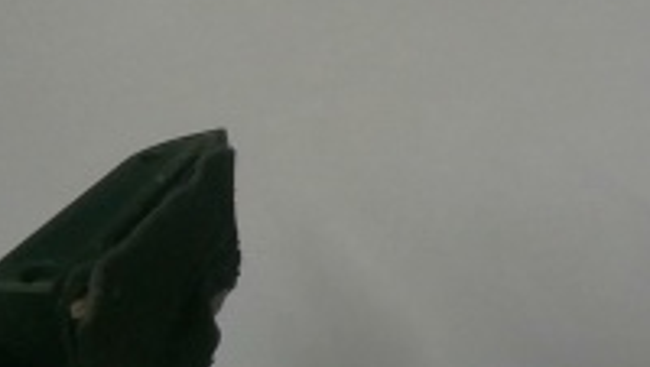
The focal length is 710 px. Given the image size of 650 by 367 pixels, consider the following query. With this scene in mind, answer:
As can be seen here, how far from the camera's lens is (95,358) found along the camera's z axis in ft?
0.226

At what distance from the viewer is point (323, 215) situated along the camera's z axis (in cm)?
18.4

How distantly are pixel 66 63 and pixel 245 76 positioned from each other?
5.8cm

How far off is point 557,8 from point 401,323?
0.126 m

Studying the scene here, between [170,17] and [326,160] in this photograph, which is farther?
[170,17]

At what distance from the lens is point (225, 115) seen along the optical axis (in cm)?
21.3

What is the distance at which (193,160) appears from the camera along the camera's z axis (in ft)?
0.284

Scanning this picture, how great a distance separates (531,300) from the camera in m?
0.159

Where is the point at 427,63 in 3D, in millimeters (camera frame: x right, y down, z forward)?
(32, -37, 216)

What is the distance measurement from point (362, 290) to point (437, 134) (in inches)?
2.07

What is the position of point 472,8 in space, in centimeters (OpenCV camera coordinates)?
(5.0, -5.9, 23.1)

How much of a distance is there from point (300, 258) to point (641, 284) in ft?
0.268

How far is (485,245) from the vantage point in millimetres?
171

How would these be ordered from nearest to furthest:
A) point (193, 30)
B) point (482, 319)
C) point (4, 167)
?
point (482, 319), point (4, 167), point (193, 30)

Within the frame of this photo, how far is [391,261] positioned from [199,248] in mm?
92

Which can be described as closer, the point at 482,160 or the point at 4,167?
the point at 482,160

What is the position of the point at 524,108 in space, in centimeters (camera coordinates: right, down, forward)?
(5.8, -2.2, 19.9)

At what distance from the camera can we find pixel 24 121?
222 mm

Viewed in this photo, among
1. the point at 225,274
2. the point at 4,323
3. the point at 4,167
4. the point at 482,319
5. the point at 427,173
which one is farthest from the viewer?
the point at 4,167

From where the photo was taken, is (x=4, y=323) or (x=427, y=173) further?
(x=427, y=173)

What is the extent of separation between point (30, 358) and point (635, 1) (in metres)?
0.217

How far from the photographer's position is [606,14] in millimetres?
221

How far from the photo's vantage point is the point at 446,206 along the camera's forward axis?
180mm
